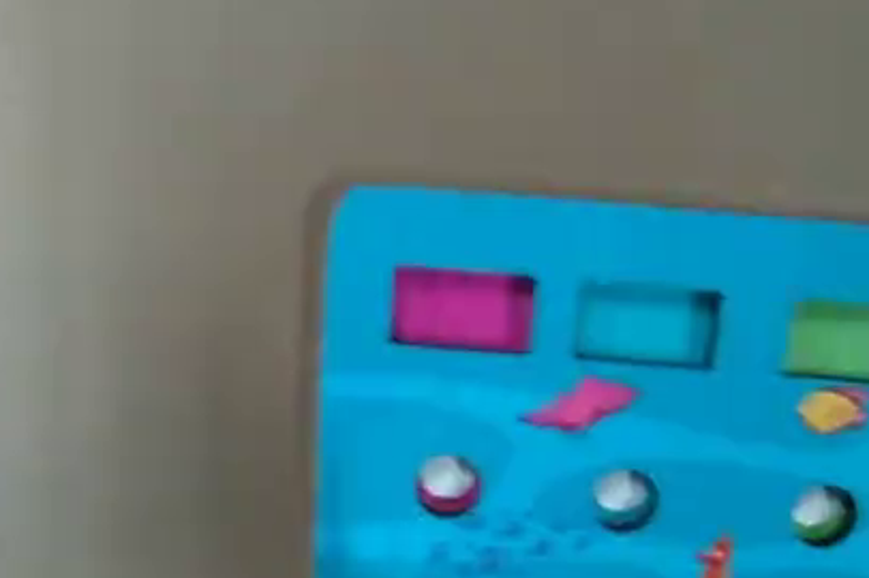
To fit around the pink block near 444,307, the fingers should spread 1.4 cm.
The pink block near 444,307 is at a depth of 14.9 cm.
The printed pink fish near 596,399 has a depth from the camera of 15.2 cm.
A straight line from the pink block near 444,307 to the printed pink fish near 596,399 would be 3.2 cm long.
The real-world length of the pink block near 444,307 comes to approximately 2.5 cm.
